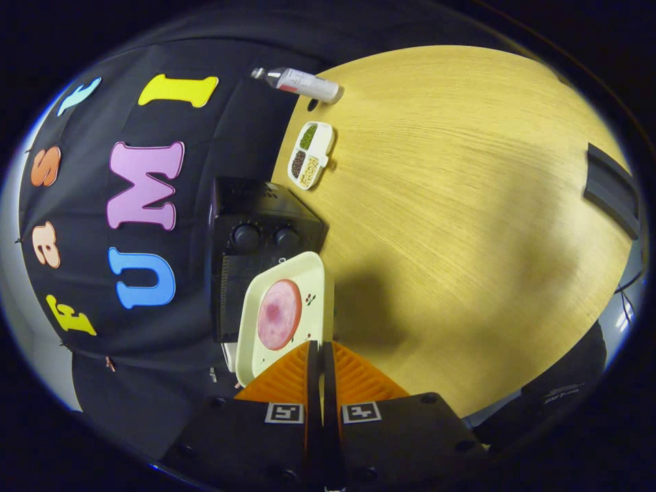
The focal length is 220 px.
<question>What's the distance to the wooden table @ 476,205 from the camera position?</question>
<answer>Roughly 182 millimeters</answer>
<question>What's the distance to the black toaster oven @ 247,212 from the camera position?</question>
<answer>Roughly 299 millimeters</answer>
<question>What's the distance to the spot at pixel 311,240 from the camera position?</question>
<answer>Roughly 375 millimeters</answer>
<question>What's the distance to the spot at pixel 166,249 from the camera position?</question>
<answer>Roughly 710 millimeters</answer>
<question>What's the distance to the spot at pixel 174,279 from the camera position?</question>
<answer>Roughly 771 millimeters</answer>
